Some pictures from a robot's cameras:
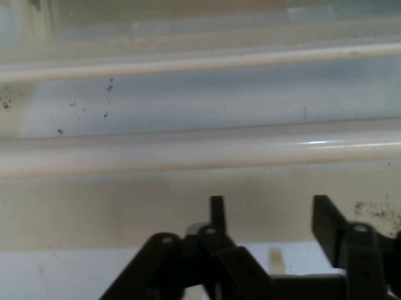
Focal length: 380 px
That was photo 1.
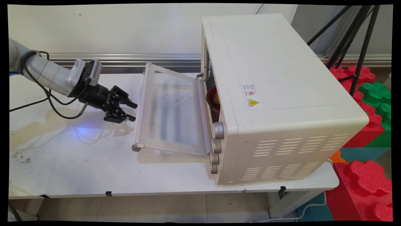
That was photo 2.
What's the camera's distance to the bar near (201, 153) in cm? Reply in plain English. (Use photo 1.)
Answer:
Close to 18.4 centimeters.
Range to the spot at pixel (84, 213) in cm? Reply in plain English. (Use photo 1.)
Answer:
Estimated at 29.0 centimeters.
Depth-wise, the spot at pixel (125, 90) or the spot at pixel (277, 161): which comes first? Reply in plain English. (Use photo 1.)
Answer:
The spot at pixel (277, 161), by the look of it.
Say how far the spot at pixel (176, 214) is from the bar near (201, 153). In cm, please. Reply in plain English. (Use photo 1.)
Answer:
They're about 11.1 centimeters apart.
